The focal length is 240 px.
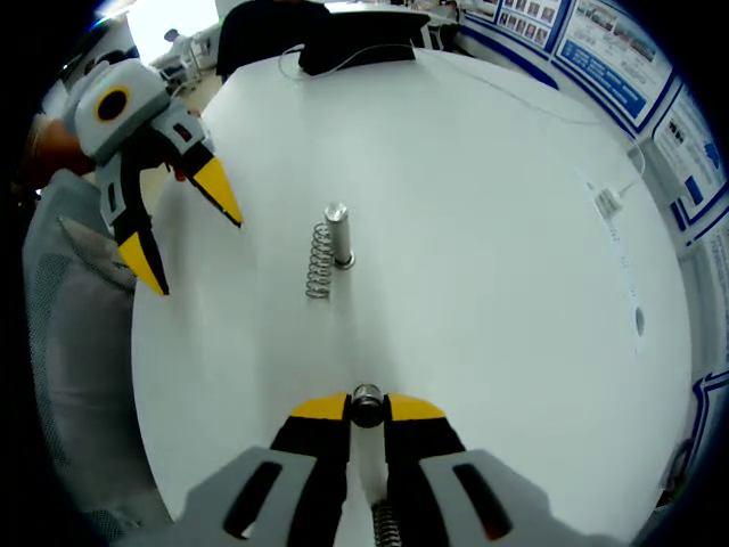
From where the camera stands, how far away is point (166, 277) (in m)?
0.162

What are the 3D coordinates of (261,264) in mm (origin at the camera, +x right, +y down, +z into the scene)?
(-81, -13, 168)

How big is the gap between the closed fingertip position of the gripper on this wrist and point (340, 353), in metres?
0.036

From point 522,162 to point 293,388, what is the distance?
1.077 feet

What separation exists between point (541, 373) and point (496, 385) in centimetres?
4.7

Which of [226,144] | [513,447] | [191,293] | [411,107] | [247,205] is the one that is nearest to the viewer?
[513,447]

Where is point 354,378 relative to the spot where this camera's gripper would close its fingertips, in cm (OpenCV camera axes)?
(-1.3, 0.0, 1.9)

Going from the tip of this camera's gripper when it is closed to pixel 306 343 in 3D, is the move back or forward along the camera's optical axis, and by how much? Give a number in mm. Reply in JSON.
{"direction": "forward", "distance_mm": 25}

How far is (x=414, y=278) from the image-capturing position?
168 mm

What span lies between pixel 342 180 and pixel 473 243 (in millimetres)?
123

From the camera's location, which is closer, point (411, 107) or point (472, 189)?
point (472, 189)

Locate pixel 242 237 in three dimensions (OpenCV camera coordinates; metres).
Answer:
(-0.104, -0.036, 0.175)

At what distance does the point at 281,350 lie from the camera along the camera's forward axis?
5.83 inches

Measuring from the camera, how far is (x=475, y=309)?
16.1 centimetres

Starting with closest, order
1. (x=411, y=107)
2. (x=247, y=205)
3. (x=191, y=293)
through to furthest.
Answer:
(x=191, y=293) → (x=247, y=205) → (x=411, y=107)

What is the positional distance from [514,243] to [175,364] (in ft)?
0.992

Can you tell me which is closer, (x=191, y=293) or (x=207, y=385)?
(x=207, y=385)

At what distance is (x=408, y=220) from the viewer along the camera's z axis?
7.22 inches

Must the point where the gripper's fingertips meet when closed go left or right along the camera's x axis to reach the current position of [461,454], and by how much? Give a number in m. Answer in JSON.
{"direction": "right", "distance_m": 0.023}

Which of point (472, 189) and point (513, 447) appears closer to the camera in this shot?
point (513, 447)

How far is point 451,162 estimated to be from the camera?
0.210m

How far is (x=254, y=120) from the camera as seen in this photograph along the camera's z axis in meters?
0.236

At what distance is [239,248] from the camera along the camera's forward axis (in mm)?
172

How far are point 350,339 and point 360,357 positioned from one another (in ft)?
0.045

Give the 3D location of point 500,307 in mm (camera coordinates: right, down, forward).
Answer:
(100, 19, 162)

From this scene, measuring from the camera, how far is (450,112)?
0.247 m

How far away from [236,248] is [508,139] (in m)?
0.339
